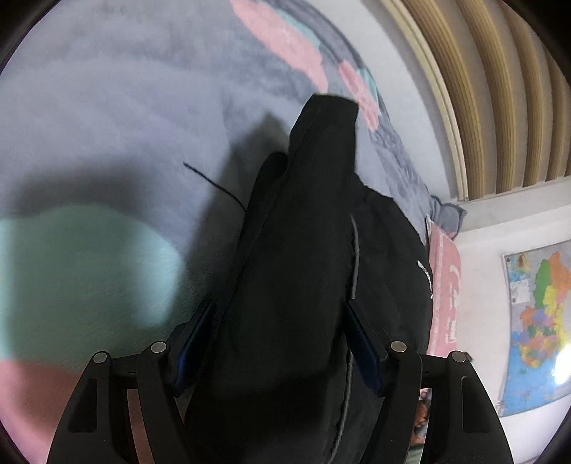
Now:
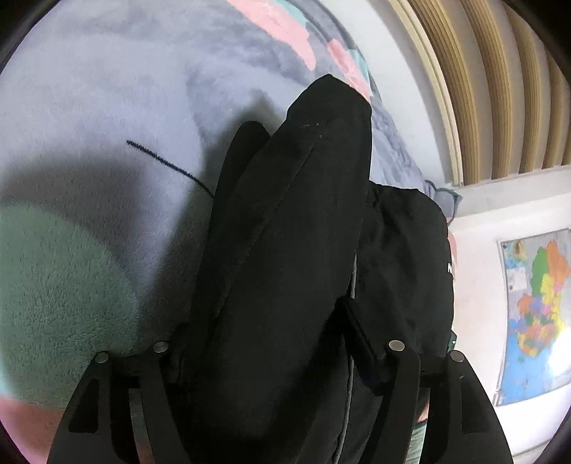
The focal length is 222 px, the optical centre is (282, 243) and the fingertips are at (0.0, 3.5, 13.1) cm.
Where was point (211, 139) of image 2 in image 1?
[245, 163]
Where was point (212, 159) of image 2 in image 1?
[247, 181]
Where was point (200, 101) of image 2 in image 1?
[235, 130]
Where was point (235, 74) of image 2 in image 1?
[261, 104]
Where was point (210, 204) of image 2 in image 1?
[242, 217]
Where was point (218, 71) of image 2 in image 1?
[247, 102]
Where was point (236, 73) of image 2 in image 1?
[262, 103]
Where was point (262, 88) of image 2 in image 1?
[278, 112]
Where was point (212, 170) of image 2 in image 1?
[246, 190]
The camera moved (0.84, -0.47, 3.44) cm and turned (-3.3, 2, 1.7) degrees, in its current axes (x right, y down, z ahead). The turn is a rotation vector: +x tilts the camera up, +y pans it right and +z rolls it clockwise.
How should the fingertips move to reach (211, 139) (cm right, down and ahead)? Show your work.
Same point in image 1: (245, 163)
Lens distortion: too large to triangulate
Estimated depth: about 11.8 cm
Right of the camera: about -4.3 cm
Down from the camera: about -6.3 cm
Offset = (right, down, depth) - fingertips = (-4.3, -6.3, 11.8) - (0.0, 3.5, 13.1) = (-4.3, -9.8, -1.3) cm
Between the fingers? no
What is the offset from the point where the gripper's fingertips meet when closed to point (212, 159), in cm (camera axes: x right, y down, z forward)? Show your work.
Same point in image 1: (247, 181)
Lens distortion: too large to triangulate
Estimated depth: about 11.9 cm
Right of the camera: about -4.1 cm
Down from the camera: about -4.9 cm
Offset = (right, down, depth) - fingertips = (-4.1, -4.9, 11.9) - (0.0, 3.5, 13.1) = (-4.1, -8.4, -1.2) cm
Between the fingers? no
